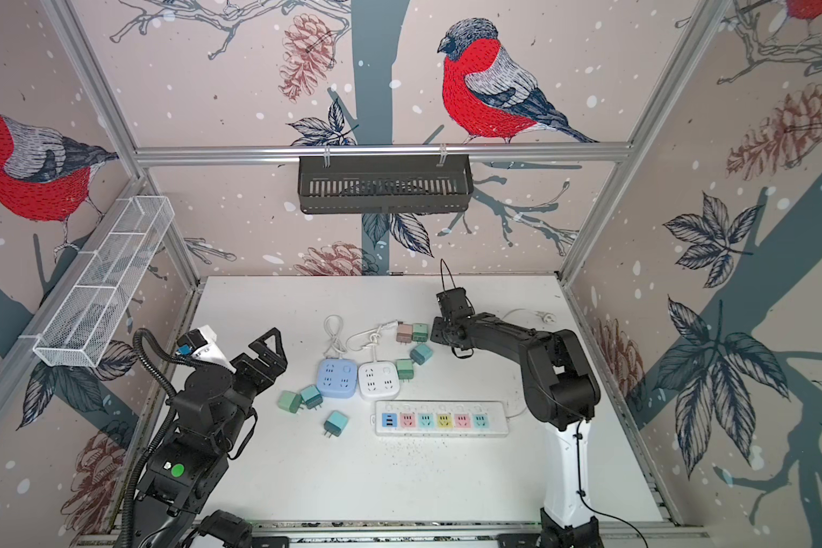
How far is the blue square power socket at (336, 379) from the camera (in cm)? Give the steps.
Edges: (316, 379), (357, 379)
Actual size ~ 10.3 cm
Apparent size = 357 - 316 = 41 px
Focal length ~ 390 px
Depth = focal length * actual size / apparent size = 390 * 10.3 / 41 = 98.0 cm
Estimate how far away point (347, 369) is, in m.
0.984
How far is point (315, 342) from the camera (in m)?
1.082
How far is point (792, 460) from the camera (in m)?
0.602
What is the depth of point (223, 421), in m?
0.510
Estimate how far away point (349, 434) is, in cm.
91.1
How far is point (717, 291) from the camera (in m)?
0.707
